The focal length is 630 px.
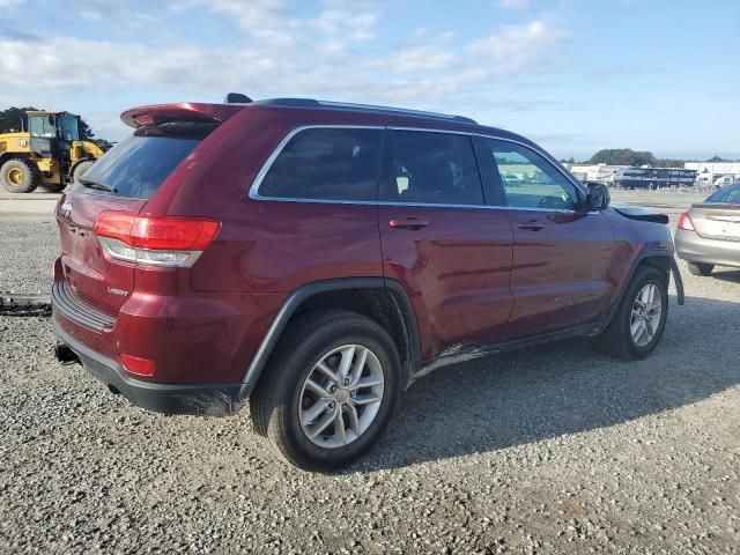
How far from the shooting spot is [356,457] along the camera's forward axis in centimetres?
336

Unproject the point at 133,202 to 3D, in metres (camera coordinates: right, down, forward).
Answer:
(-1.10, -0.35, 2.90)

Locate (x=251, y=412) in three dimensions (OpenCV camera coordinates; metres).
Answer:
(-0.61, 0.69, 3.20)

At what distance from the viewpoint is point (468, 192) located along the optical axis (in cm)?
392

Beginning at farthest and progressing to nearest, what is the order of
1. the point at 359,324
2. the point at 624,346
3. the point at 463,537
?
the point at 624,346 > the point at 359,324 > the point at 463,537

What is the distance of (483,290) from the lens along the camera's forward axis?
3.89m

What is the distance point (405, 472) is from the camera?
3281 mm

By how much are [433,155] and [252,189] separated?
1.32 m

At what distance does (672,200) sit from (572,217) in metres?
36.4

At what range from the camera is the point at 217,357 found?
2855 mm

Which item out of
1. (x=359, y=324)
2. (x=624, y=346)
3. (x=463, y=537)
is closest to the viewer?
(x=463, y=537)

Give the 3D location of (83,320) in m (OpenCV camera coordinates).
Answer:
(-1.42, 0.22, 3.10)

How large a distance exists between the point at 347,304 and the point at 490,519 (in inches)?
50.8

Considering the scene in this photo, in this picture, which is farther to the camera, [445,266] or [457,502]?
[445,266]

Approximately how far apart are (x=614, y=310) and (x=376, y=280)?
2616mm

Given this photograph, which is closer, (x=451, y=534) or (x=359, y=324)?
(x=451, y=534)

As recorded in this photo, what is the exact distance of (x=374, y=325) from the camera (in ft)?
10.9

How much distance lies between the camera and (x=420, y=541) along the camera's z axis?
2.70m

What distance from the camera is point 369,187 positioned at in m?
3.39

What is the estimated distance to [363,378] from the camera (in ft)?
11.1

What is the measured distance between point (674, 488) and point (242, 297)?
2387mm

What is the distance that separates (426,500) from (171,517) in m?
1.18
